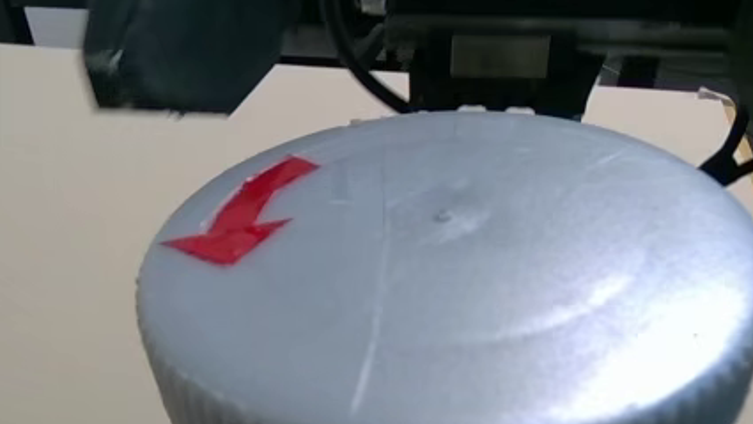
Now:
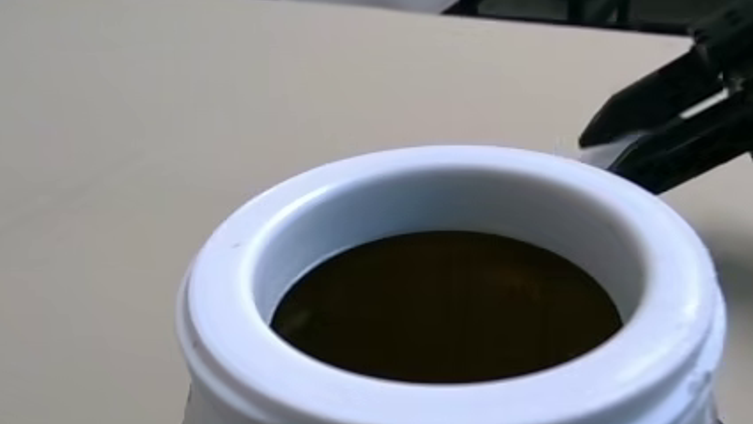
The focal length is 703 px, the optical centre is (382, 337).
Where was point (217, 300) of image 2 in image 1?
moved
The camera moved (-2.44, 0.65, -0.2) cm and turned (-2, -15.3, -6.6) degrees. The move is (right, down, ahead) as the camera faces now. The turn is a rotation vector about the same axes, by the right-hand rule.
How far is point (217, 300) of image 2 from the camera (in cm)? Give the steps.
In image 1: it moved, so can't triangulate
Estimated depth ≈ 7.2 cm
